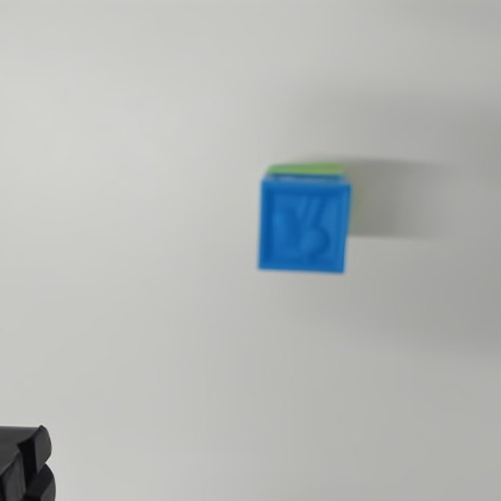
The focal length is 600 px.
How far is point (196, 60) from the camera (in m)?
0.44
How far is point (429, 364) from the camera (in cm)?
50.1
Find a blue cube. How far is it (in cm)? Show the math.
Pixel: (306, 207)
Opposite edges: (261, 220), (348, 224)
Apparent size = sqrt((348 - 261)**2 + (224 - 220)**2) = 87 px
True size ~ 5.2 cm
Distance from the camera = focal length * true size / apparent size = 600 * 5.2 / 87 = 35.9 cm
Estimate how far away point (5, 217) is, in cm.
47.1
